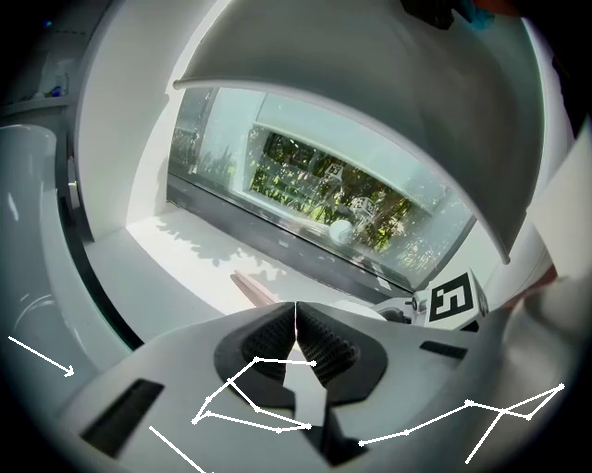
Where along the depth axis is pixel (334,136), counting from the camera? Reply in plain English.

From the look of it, pixel (334,136) is 0.397 metres from the camera.

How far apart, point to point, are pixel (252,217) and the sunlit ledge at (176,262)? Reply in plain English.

The distance of pixel (252,217) from the sunlit ledge at (176,262) is about 0.222 metres.

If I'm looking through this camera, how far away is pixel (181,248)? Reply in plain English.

Seen from the camera, pixel (181,248) lies at a depth of 0.254 metres.

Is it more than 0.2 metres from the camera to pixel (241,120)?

yes

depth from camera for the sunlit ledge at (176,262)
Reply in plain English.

The sunlit ledge at (176,262) sits 0.220 metres from the camera.

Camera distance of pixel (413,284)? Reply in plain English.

The image puts pixel (413,284) at a depth of 0.432 metres.

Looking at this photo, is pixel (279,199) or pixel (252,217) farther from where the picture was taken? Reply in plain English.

When pixel (279,199) and pixel (252,217) are compared by camera distance, the farther is pixel (279,199).

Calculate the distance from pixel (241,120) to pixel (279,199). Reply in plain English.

Pixel (241,120) and pixel (279,199) sit about 0.355 metres from each other.

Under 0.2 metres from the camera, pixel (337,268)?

no

